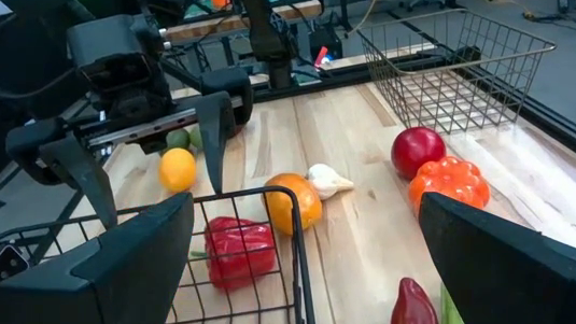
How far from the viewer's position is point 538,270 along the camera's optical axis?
66 millimetres

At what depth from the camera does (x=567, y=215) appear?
1.243 feet

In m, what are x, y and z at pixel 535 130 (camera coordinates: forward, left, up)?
(0.516, -0.365, 0.046)

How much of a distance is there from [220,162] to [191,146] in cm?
40.1

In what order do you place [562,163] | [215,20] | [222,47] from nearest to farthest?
1. [562,163]
2. [215,20]
3. [222,47]

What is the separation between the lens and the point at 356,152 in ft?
1.786

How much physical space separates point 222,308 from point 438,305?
20.5 centimetres

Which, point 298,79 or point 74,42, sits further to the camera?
point 298,79

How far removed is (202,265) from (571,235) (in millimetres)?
391

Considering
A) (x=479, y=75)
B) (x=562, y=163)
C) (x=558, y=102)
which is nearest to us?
(x=562, y=163)

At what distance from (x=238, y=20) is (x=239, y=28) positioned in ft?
0.114

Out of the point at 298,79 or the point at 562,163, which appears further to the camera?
the point at 298,79

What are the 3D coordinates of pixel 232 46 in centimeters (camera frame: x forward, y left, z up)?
(273.3, 44.4, 91.3)

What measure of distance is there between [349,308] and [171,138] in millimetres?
408

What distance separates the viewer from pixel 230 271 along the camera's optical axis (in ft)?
1.114

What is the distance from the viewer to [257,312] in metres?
0.342

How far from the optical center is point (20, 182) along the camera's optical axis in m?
2.379

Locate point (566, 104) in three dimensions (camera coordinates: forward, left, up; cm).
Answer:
(205.6, -164.3, 33.6)

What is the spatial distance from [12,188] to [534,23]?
4557 mm

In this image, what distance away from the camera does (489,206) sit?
40.9cm

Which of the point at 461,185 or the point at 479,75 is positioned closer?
the point at 461,185

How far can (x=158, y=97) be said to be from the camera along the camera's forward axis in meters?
0.279

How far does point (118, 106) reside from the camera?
265 mm
